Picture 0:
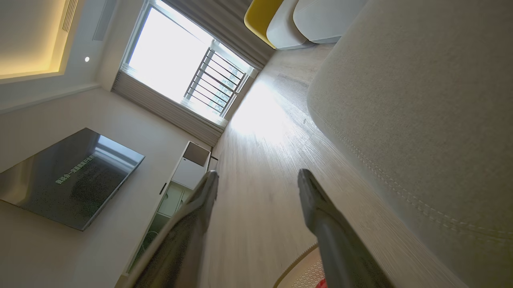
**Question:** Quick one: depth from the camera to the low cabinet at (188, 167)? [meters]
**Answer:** 2.15

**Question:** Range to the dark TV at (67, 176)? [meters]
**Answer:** 1.60

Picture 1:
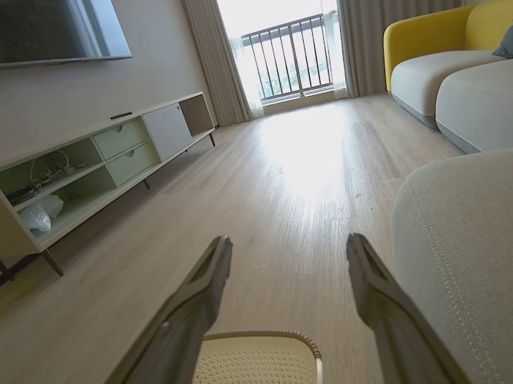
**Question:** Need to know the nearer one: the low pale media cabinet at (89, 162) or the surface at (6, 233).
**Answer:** surface at (6, 233)

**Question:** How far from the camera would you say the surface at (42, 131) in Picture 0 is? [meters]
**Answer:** 1.87

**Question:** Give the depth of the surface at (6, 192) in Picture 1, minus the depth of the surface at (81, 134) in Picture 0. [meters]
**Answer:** -0.78

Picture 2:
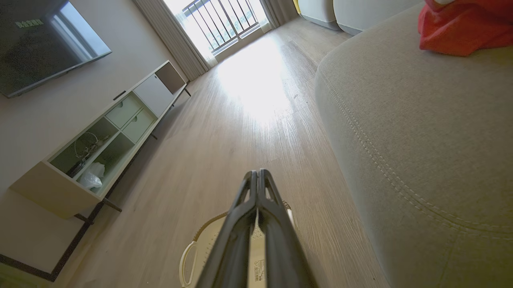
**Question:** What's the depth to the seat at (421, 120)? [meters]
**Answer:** 0.21

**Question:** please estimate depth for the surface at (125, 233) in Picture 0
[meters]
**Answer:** 1.59

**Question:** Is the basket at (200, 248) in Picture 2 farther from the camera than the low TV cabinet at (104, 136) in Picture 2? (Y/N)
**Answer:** N

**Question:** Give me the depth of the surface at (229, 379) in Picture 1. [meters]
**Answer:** 0.54

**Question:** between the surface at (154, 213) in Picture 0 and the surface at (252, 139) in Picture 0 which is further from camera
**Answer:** surface at (252, 139) in Picture 0

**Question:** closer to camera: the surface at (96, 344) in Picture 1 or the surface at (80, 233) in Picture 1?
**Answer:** surface at (96, 344) in Picture 1

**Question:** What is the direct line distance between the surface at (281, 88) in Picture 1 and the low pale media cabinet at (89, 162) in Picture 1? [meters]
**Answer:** 2.49

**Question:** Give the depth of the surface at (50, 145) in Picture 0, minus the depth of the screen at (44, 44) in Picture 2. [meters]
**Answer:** 0.33

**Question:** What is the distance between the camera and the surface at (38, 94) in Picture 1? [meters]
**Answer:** 1.61

